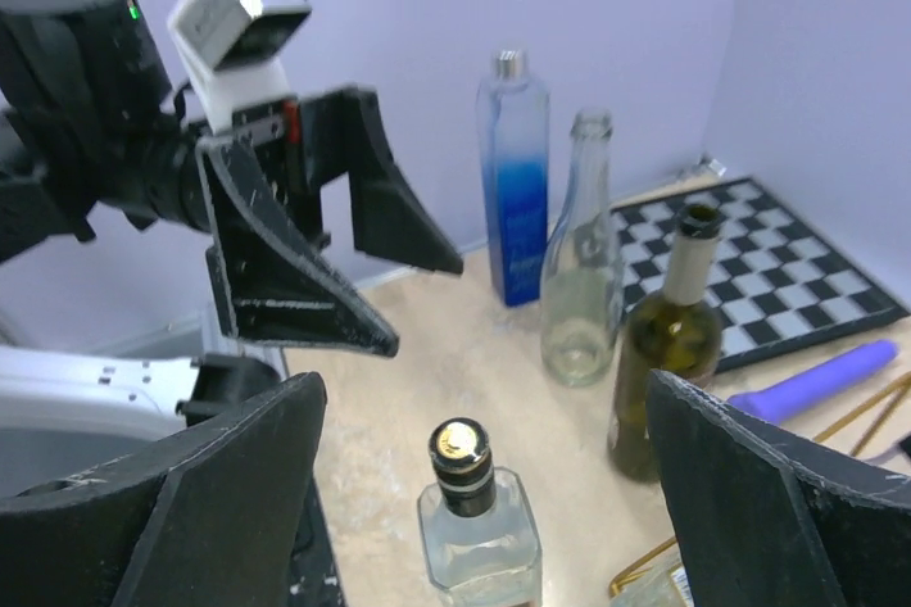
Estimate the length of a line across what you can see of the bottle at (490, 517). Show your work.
Actual span: about 6.1 cm
Opposite edges: (420, 527), (530, 512)
Apparent span = sqrt((530 - 420)^2 + (527 - 512)^2) = 111 px
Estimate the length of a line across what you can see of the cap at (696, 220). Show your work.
Actual span: about 2.7 cm
Opposite edges: (676, 217), (720, 225)
Apparent span = sqrt((720 - 676)^2 + (225 - 217)^2) = 45 px
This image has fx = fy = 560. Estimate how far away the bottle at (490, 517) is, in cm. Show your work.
Distance from the camera = focal length * actual span / apparent span = 560 * 6.1 / 111 = 30.8 cm
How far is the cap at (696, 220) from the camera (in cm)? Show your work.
Distance from the camera = focal length * actual span / apparent span = 560 * 2.7 / 45 = 33.6 cm
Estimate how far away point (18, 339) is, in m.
0.68
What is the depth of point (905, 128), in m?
0.63
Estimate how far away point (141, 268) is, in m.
0.68
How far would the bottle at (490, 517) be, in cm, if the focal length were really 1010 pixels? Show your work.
Distance from the camera = focal length * actual span / apparent span = 1010 * 6.1 / 111 = 55.5 cm
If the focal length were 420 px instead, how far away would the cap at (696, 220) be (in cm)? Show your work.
Distance from the camera = focal length * actual span / apparent span = 420 * 2.7 / 45 = 25.2 cm
